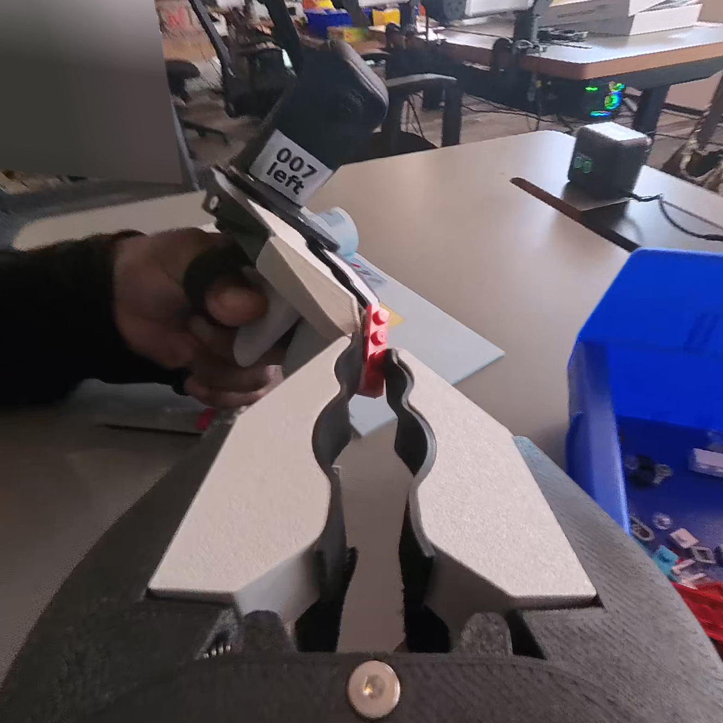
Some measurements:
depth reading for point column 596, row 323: 23.9 centimetres
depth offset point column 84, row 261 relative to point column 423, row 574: 19.1 centimetres
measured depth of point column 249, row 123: 386.3 centimetres
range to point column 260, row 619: 5.8 centimetres
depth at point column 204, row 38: 434.1 centimetres
